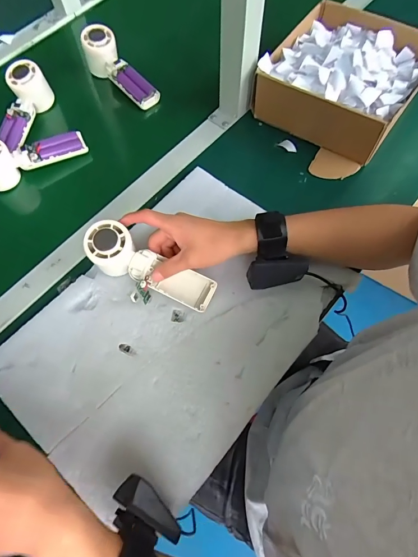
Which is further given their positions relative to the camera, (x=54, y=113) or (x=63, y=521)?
(x=54, y=113)

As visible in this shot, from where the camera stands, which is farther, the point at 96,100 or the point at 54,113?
the point at 96,100

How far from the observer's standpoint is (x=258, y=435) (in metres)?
0.493

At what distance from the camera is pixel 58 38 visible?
27.13 inches

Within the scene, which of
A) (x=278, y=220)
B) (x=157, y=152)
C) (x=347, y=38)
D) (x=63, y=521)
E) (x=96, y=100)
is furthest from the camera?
(x=157, y=152)

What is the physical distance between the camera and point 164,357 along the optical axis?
1.252 ft

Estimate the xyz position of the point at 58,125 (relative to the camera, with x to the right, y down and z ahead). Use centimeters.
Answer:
(-27.5, -27.4, 60.8)

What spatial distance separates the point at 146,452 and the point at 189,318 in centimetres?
16.1

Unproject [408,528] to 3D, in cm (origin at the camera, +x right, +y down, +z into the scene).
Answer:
(10.7, 13.5, 16.8)

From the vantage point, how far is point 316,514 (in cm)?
22.9

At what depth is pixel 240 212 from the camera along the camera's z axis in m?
0.490

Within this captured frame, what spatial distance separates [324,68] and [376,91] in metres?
0.079

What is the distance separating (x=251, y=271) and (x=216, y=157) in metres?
0.216

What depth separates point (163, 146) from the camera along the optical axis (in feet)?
2.937

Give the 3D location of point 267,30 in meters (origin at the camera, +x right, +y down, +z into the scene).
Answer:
(0.127, -0.540, 0.767)

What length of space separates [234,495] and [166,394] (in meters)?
0.246

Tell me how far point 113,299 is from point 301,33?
1.670 feet

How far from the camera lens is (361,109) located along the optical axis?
47.9cm

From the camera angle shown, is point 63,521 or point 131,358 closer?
point 63,521

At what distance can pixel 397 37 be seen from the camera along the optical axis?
0.538 meters

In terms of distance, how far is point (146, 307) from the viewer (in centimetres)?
40.8

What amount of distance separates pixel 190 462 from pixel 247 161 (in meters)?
0.423

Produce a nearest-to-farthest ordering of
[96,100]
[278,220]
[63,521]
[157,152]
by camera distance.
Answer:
[63,521], [278,220], [96,100], [157,152]
